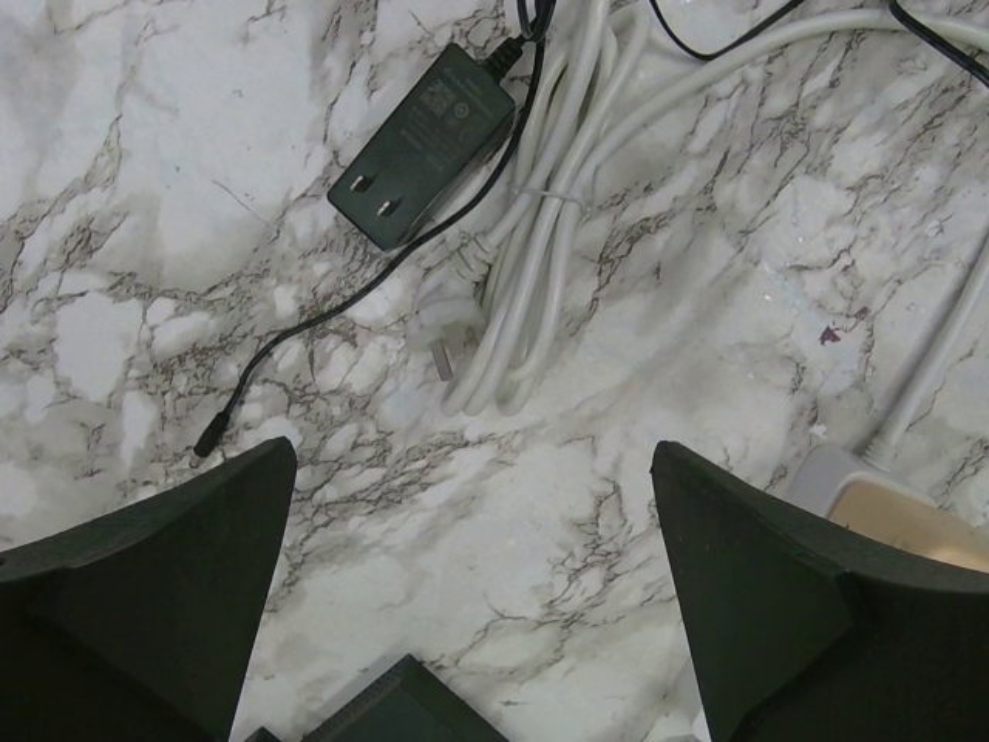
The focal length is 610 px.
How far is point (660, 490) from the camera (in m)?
0.14
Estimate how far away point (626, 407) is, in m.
0.29
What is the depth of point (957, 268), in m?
0.27
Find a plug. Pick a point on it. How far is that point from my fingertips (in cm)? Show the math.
Where the fingertips would meet: pixel (472, 455), depth: about 14.9 cm
Plug: pixel (455, 116), depth: about 22.0 cm
Forward = object depth - fingertip depth = 22.0 - 14.9 = 7.1 cm
Right of the fingertips: about -0.9 cm
Down from the fingertips: about -11.4 cm
Distance = sqrt(forward^2 + right^2 + down^2) = sqrt(7.1^2 + (-0.9)^2 + (-11.4)^2) = 13.5 cm
